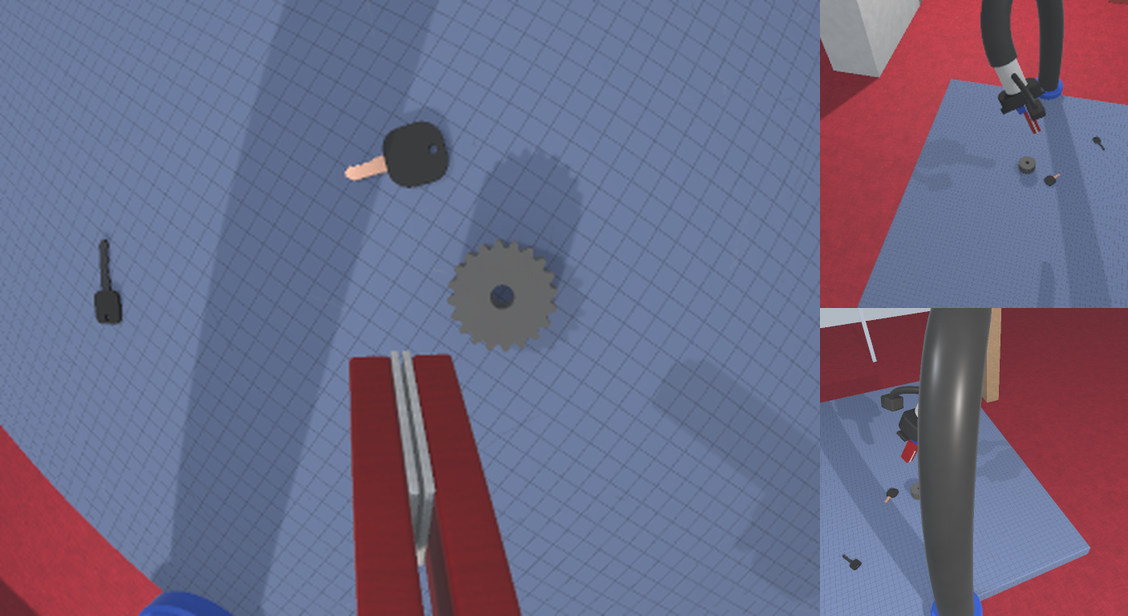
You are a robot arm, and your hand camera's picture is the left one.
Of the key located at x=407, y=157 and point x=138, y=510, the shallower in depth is the key located at x=407, y=157.
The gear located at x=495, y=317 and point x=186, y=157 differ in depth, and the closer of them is the gear located at x=495, y=317.
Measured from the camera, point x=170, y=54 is 9.8 inches away.
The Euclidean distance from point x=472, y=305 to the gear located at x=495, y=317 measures 0.4 inches.
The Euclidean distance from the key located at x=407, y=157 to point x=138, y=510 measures 10.3 inches.
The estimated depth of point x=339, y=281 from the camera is 9.7 inches.
